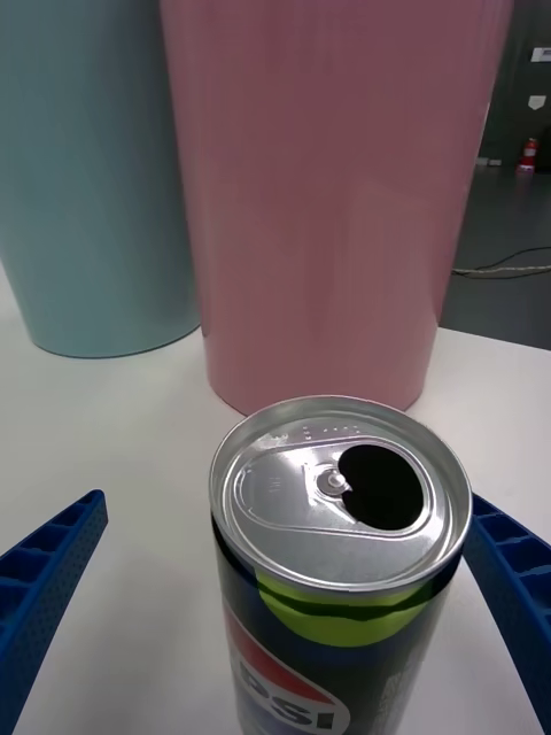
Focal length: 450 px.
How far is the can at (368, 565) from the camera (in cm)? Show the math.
Physical size ≈ 4.4 cm
Edges: (218, 565), (456, 565)
Size in the image = 456 − 218 = 238 px
Depth = focal length × physical size ÷ size in the image = 450 × 4.4 ÷ 238 = 8.3 cm
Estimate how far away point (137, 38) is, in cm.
23.7
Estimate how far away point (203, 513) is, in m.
0.210
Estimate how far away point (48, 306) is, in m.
0.306
